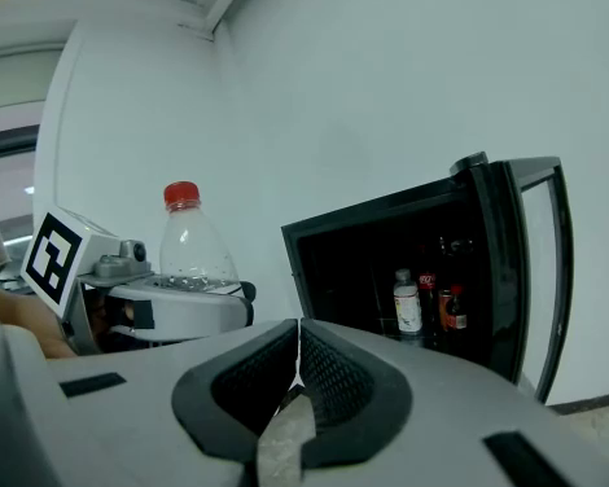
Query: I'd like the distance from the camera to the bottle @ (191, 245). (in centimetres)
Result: 14.3 centimetres
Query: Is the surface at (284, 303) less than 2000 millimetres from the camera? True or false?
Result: True
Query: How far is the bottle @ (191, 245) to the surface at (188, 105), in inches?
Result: 45.1 inches
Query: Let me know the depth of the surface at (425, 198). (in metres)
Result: 0.244 metres
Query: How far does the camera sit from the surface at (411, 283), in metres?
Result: 0.495 metres
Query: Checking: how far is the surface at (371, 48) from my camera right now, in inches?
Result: 20.3 inches
